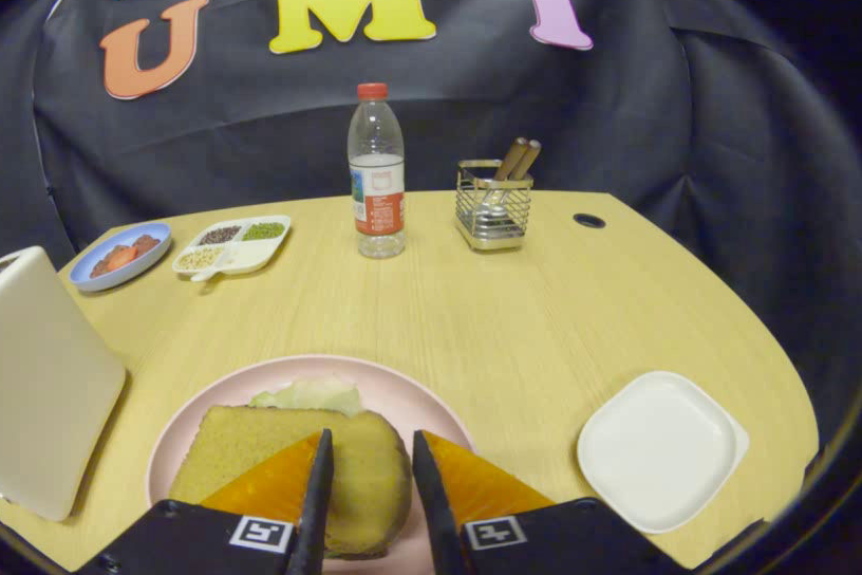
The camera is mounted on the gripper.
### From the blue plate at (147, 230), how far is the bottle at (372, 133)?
47.5 centimetres

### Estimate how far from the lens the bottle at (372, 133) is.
32.2 centimetres

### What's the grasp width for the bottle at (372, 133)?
5.7 centimetres

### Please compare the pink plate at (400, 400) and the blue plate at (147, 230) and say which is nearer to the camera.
The pink plate

